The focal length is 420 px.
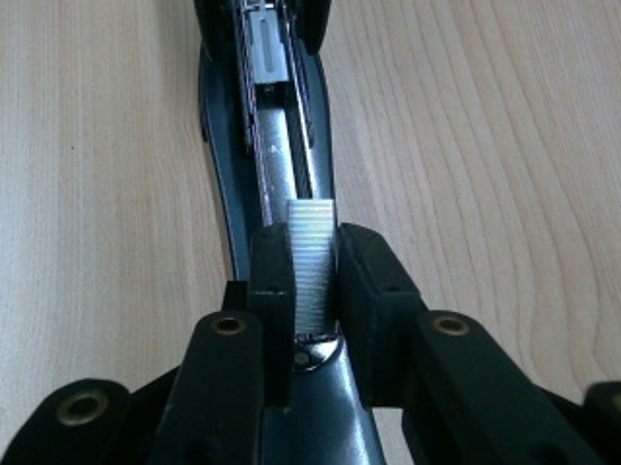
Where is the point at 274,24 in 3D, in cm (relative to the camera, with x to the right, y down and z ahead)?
(-1.3, -7.2, 14.5)

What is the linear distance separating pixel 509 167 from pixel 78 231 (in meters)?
0.18

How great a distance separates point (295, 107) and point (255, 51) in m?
0.02

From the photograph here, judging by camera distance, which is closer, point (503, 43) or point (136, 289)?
point (136, 289)

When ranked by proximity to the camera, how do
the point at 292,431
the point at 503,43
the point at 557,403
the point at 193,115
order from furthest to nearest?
the point at 503,43
the point at 193,115
the point at 292,431
the point at 557,403

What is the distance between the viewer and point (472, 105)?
194 mm

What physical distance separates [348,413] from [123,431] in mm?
99

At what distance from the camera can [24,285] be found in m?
0.15

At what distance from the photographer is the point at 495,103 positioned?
19.6 centimetres

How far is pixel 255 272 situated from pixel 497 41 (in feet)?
0.61

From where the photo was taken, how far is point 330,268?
0.11 metres

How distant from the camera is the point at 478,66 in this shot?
0.20 m

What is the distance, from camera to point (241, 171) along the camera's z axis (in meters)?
0.15

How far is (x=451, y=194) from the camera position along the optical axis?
18.1 cm

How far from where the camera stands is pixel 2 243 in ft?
0.50

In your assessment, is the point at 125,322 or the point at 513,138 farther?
the point at 513,138

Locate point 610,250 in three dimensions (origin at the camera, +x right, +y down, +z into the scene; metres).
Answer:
(0.122, 0.008, 0.182)
